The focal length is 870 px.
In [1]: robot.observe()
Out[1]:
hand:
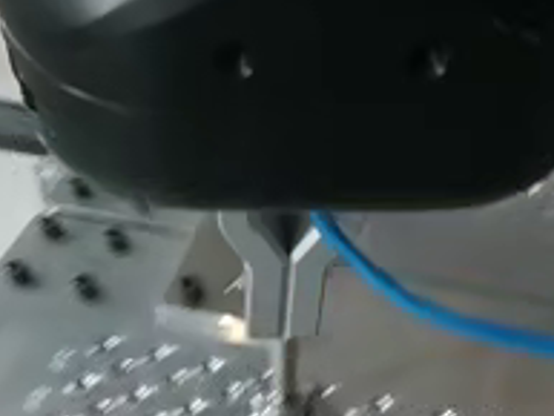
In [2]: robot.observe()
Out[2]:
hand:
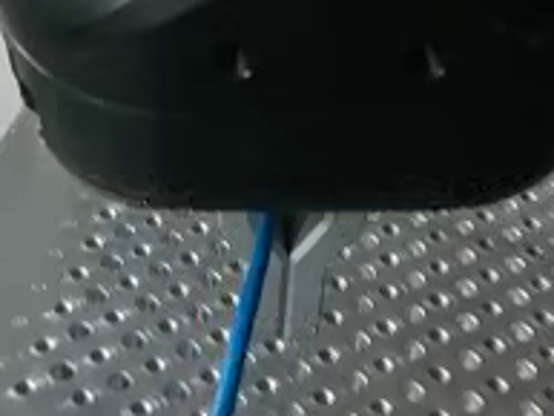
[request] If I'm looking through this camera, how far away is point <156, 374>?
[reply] 30.1 cm
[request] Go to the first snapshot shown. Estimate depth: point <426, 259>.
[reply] 35.4 cm
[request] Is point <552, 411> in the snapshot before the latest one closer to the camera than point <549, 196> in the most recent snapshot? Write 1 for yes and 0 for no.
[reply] 1
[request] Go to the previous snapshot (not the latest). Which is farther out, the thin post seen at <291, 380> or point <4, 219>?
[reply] point <4, 219>
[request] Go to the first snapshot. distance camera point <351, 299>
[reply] 33.3 cm
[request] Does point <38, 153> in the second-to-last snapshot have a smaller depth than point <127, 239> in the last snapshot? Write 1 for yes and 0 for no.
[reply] 0
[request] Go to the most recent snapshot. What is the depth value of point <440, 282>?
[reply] 35.6 cm
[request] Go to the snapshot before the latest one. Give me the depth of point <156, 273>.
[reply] 34.4 cm
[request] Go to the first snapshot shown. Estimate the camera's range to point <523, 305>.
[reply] 33.2 cm
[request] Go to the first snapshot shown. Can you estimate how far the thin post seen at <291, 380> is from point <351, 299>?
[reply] 6.3 cm
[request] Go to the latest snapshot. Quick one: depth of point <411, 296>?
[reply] 34.8 cm
